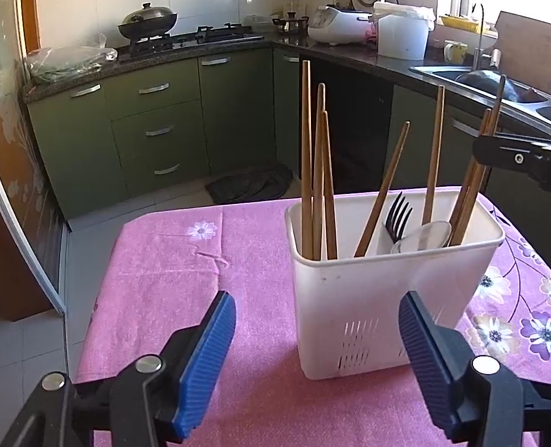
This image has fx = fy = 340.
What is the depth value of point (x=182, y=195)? It's 189.0 cm away.
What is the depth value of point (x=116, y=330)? It's 33.4 cm away.
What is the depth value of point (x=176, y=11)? It's 172.0 cm away.
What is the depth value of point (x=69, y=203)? It's 157.3 cm away.
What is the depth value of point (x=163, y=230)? It's 47.4 cm away.
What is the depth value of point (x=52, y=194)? It's 151.4 cm away.
